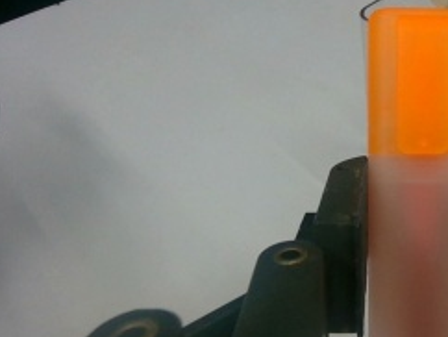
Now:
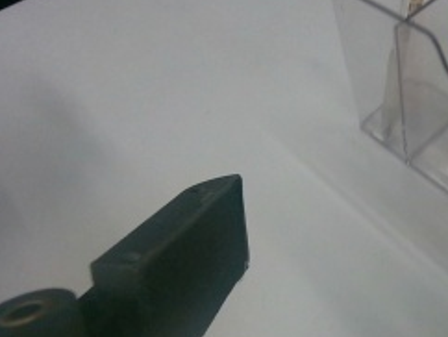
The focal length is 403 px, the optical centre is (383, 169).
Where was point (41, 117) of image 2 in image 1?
[53, 130]
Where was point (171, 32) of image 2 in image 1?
[181, 52]
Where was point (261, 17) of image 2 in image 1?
[270, 42]
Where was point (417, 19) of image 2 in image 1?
hidden
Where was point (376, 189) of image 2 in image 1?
hidden
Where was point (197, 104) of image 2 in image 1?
[211, 122]
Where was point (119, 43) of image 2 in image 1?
[129, 61]
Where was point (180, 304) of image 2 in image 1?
on the gripper
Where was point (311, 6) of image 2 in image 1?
[317, 34]
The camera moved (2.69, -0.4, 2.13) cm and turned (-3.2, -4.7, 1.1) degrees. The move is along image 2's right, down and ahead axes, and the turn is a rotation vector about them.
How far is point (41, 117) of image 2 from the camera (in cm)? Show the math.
Same point in image 1: (53, 130)
Lens distortion: small
Without the rotation = (53, 130) rotated by (3.2, 4.7, -1.1) degrees = (102, 116)
Disparity in x = 102 - 41 = 61 px
Pixels from centre = 102 - 383 = -281 px
Depth = (focal length * move right - pixels from centre * move ahead) / disparity = (403 * 2.69 - (-281) * 2.13) / 61 = (1084.07 - (-598.53)) / 61 = 1682.6 / 61 = 27.6 cm
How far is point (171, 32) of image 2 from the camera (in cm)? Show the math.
Same point in image 1: (181, 52)
Lens distortion: small
Without the rotation = (181, 52) rotated by (3.2, 4.7, -1.1) degrees = (215, 36)
Disparity in x = 215 - 171 = 44 px
Pixels from centre = 215 - 383 = -168 px
Depth = (focal length * move right - pixels from centre * move ahead) / disparity = (403 * 2.69 - (-168) * 2.13) / 44 = (1084.07 - (-357.84)) / 44 = 1441.91 / 44 = 32.8 cm
